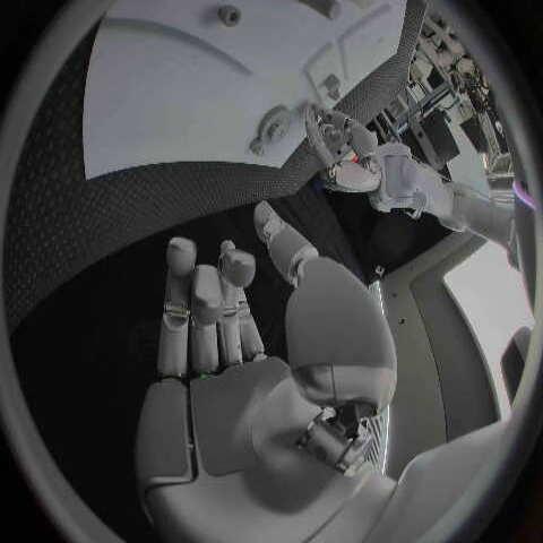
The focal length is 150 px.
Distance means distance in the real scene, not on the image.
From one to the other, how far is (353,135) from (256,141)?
6.23 inches

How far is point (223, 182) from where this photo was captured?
26.1cm

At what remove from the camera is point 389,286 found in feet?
6.28

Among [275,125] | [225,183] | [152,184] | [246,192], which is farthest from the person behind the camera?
[246,192]

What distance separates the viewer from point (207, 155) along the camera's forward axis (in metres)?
0.17

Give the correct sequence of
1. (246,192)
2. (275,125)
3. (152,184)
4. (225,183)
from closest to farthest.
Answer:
1. (152,184)
2. (275,125)
3. (225,183)
4. (246,192)

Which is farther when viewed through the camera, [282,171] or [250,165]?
[282,171]

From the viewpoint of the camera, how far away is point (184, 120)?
10.8 cm

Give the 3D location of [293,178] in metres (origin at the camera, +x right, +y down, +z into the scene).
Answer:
(0.101, -0.281, 0.530)

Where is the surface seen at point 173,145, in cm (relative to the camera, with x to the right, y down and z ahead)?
(-9.9, -10.8, 12.3)

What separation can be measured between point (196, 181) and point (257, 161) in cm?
13.1

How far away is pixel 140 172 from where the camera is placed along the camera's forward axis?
0.12 meters

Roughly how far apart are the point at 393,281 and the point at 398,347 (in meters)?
1.04

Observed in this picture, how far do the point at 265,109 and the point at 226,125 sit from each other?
60 millimetres

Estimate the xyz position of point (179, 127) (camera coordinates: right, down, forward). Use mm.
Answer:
(-87, -115, 110)

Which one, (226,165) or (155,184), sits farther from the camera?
(226,165)

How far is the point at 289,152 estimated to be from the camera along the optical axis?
326mm

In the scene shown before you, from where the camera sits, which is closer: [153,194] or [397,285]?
[153,194]

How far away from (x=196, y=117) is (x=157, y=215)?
140mm

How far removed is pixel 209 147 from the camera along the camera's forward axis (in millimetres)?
164

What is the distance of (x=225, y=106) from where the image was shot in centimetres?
12.6

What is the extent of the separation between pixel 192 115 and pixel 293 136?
235mm

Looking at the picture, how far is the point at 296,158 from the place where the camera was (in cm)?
39.3
